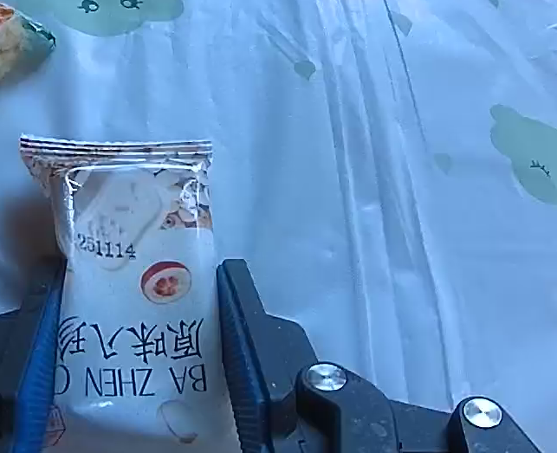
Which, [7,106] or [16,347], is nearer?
[16,347]

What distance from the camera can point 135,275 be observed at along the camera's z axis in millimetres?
111

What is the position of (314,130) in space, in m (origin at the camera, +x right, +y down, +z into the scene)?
(0.012, -0.029, 0.163)

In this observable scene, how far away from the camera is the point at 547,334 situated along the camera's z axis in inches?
6.01

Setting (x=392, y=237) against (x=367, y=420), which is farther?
(x=392, y=237)

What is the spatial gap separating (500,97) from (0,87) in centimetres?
18.5

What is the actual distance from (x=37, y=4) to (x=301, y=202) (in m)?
0.112

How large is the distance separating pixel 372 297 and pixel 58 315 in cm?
8.0

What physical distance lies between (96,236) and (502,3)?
0.231m

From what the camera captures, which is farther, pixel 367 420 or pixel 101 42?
pixel 101 42

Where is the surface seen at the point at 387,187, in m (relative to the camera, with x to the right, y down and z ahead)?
(0.034, -0.011, 0.161)

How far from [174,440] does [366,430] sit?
0.043 meters

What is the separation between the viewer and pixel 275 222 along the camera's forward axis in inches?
5.66

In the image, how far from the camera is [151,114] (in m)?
0.149

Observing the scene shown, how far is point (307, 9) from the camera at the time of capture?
19.0 centimetres

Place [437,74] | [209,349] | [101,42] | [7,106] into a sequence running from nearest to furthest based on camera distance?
[209,349], [7,106], [101,42], [437,74]

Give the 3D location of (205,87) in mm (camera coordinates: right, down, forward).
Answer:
(-22, -43, 160)

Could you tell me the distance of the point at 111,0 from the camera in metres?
0.167

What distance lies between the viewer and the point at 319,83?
173 millimetres

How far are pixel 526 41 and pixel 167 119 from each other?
0.182m

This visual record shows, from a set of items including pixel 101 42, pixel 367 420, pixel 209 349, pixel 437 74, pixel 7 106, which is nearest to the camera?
pixel 367 420

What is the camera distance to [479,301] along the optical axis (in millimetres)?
151

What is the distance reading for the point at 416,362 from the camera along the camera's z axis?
0.444ft
